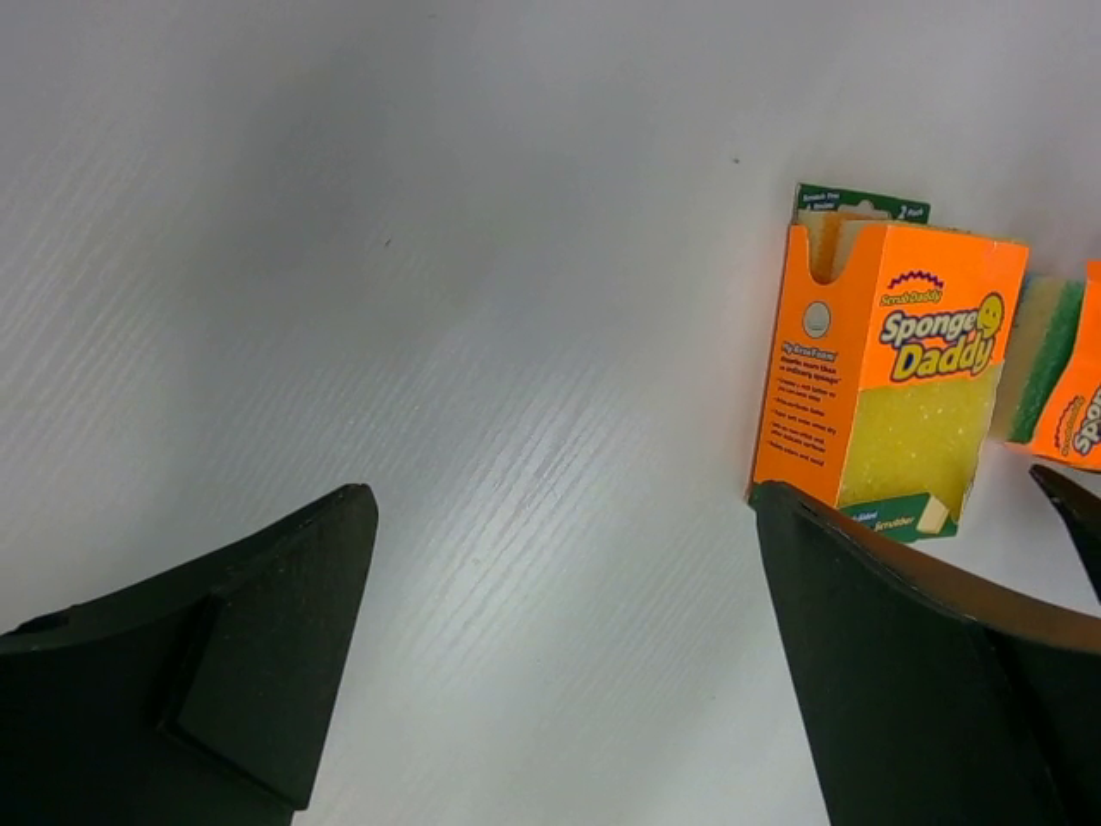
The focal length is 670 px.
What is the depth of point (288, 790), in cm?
10.6
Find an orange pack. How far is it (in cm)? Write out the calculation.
Location: (888, 343)
Edge pixels: (775, 340), (993, 390)
Span in the image = sqrt((993 - 775)^2 + (390 - 340)^2) = 224 px
True span ≈ 8.4 cm
Depth = focal length * true span / span in the image = 670 * 8.4 / 224 = 25.1 cm
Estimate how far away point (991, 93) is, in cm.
27.7
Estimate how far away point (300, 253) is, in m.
0.204
